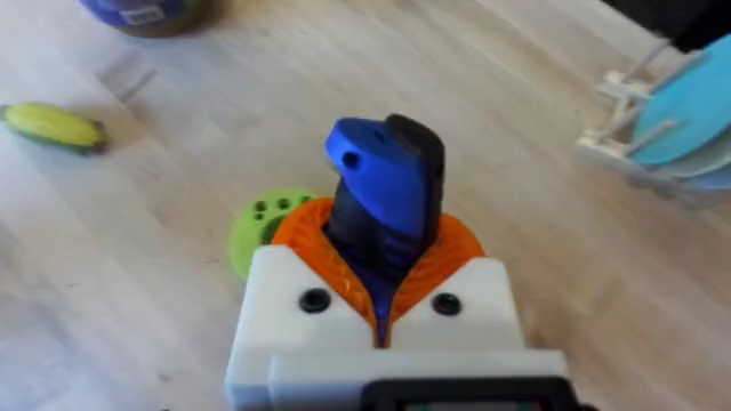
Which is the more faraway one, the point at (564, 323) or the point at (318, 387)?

The point at (564, 323)

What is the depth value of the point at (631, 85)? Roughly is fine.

About 16 inches

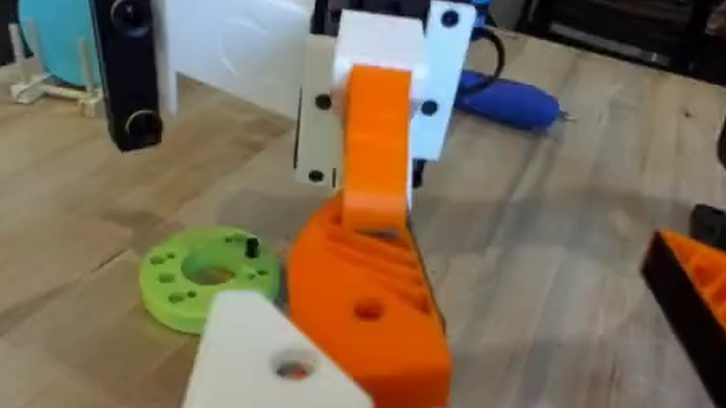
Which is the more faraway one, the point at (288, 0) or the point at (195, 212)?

The point at (195, 212)

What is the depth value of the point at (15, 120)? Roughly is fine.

About 22 inches

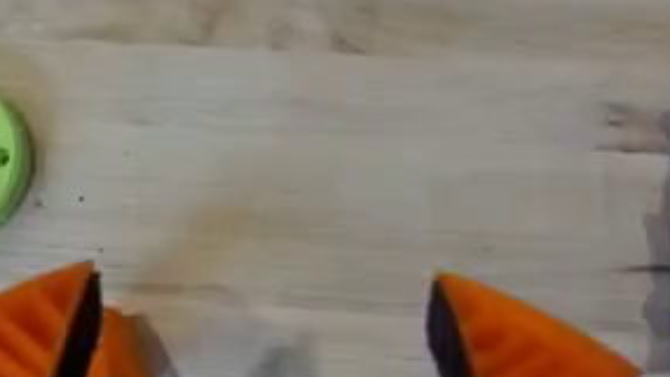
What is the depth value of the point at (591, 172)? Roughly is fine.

About 18 inches

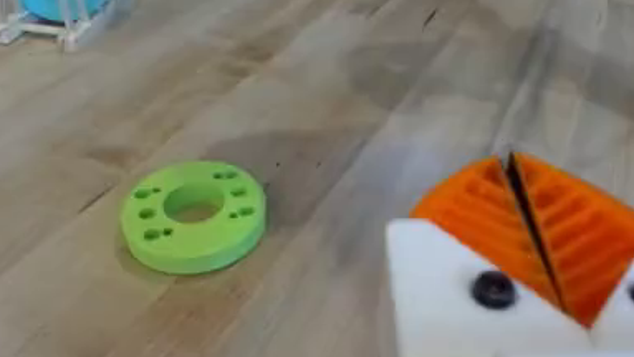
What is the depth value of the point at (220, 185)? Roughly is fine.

About 16 inches

